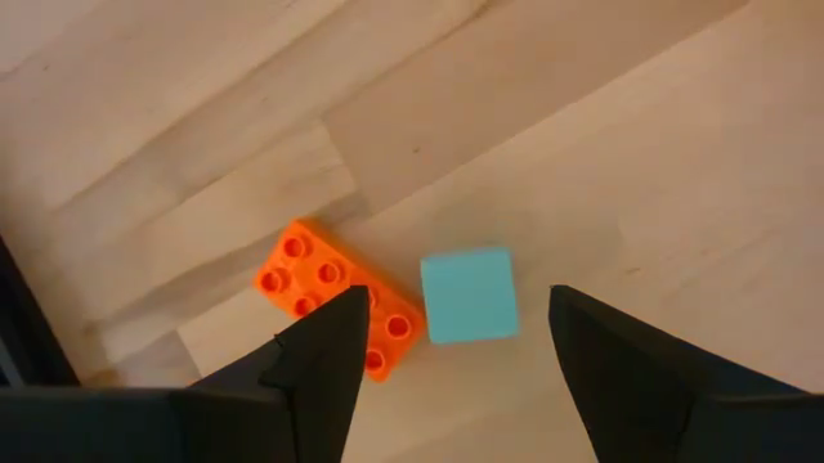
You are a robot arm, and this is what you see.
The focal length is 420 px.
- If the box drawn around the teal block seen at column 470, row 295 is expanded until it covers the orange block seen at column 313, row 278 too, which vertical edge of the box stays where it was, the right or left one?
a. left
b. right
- b
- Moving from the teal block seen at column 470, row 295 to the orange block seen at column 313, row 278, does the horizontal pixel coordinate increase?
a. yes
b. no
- b
